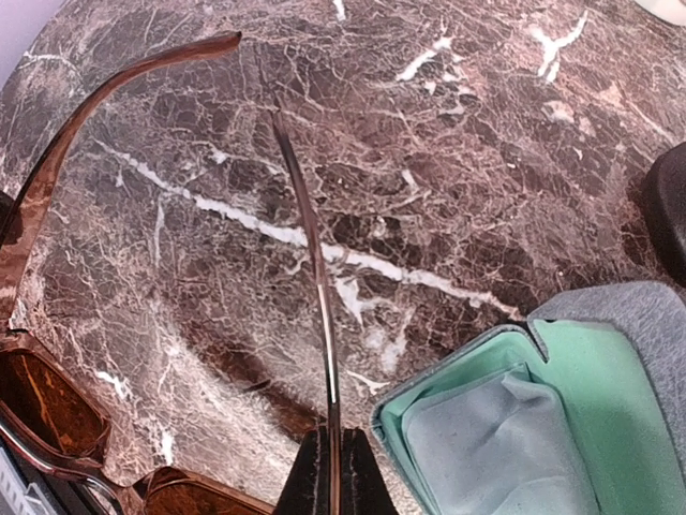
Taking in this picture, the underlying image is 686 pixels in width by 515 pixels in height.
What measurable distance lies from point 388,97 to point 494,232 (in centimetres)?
7.9

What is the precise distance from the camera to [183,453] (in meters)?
0.156

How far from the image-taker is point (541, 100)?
14.4cm

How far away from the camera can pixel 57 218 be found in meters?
0.202

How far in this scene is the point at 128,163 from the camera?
7.56 inches

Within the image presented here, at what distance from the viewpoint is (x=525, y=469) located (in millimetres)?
115

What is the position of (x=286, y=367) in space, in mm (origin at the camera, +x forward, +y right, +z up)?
(152, -20, -47)

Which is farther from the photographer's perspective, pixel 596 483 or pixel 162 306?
pixel 162 306

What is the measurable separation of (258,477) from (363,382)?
6.9 cm

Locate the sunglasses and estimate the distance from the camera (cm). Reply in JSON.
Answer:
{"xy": [311, 247], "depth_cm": 15.8}

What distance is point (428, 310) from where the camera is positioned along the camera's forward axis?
0.468 feet

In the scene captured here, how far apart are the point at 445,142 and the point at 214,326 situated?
5.24 inches

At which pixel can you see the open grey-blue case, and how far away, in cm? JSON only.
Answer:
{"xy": [516, 430], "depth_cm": 11.8}

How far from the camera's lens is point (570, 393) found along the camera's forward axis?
4.09 inches

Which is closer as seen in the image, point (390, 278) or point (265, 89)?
point (390, 278)

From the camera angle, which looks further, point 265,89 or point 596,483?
point 265,89

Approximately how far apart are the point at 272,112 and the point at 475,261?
119mm

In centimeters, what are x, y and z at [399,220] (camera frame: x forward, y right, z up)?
(15.1, 2.8, 1.6)

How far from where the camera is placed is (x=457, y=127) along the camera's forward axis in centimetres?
15.1
